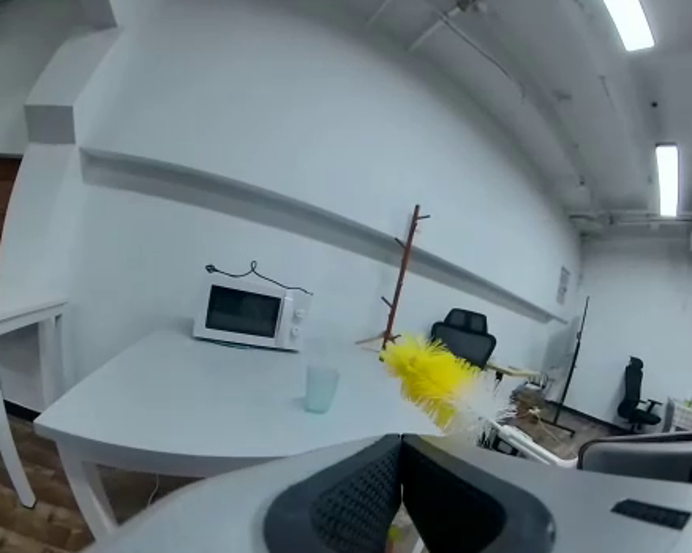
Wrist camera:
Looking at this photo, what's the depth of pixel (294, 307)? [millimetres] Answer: 947 millimetres.
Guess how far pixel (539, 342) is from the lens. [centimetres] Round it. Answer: 252 centimetres.
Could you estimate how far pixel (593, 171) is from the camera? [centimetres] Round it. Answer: 184 centimetres.
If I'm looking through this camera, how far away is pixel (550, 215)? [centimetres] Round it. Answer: 236 centimetres.
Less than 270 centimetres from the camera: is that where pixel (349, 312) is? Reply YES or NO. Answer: YES.
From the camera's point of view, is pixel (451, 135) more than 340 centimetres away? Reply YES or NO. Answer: NO.
